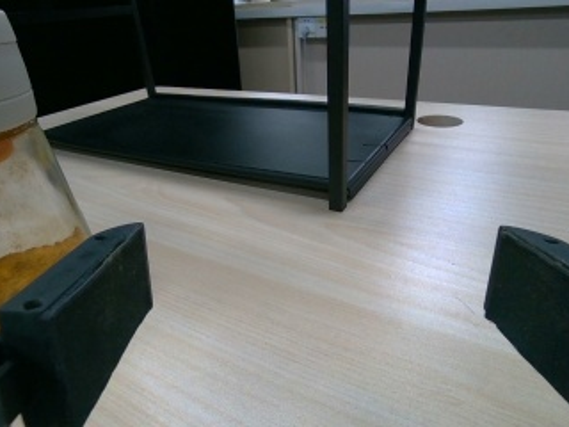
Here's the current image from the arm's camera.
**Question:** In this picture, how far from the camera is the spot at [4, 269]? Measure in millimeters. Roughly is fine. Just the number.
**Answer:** 151

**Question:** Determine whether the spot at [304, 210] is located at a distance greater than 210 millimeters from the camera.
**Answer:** yes

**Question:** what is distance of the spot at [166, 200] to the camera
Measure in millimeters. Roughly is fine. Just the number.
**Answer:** 328

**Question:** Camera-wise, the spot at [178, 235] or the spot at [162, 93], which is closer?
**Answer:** spot at [178, 235]

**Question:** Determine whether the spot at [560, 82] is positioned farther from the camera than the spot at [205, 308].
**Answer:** yes

